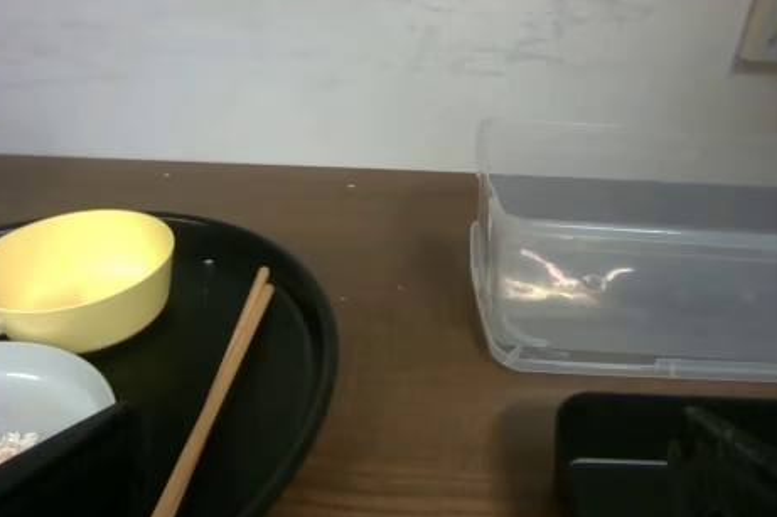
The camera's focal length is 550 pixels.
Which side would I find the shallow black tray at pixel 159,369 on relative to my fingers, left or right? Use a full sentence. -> Relative to the gripper, the shallow black tray at pixel 159,369 is on the left.
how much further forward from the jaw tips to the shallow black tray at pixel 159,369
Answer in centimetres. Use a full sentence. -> The remaining forward travel before the fingers are even with the shallow black tray at pixel 159,369 is 19.5 cm.
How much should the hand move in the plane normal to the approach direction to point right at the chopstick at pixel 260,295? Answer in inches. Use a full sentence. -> The alignment correction needed for the chopstick at pixel 260,295 in the tool frame is 4.1 in to the left and 5.1 in down.
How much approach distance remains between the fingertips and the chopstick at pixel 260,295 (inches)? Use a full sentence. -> The chopstick at pixel 260,295 lies ahead of the gripper tips, along the gripper axis, by 10.2 in.
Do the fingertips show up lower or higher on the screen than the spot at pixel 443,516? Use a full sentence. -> The fingertips are higher in the frame.
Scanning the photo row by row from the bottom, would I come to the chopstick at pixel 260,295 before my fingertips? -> No.
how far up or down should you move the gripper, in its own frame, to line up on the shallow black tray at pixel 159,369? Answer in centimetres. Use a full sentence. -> The gripper's vertical error to the shallow black tray at pixel 159,369, expressed in its own frame, is 14.4 cm down.
